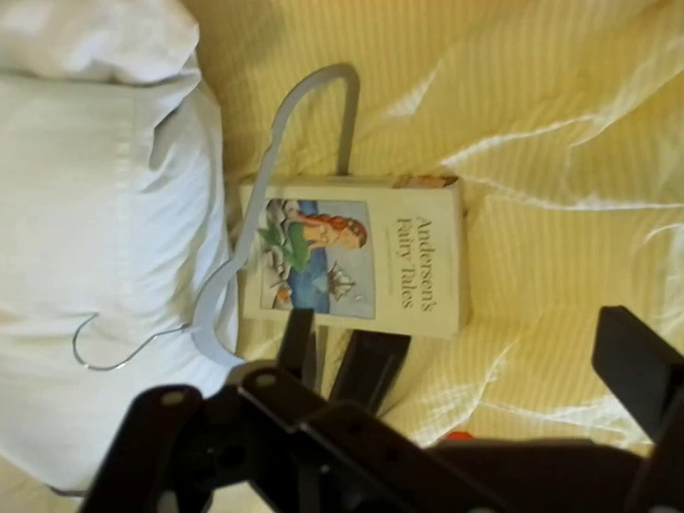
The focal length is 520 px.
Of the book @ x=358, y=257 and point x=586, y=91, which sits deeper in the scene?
That's the book @ x=358, y=257.
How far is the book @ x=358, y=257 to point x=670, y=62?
Straight line: 0.255 m.
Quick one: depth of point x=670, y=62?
Roughly 0.306 m from the viewpoint.
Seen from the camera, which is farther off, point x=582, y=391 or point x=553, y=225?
Point x=582, y=391 is farther.
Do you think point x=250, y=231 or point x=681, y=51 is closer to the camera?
Point x=681, y=51 sits closer.
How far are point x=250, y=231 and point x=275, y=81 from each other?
Roughly 0.123 m.
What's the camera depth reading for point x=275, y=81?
About 0.423 m from the camera.
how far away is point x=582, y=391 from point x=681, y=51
Approximately 0.260 m.
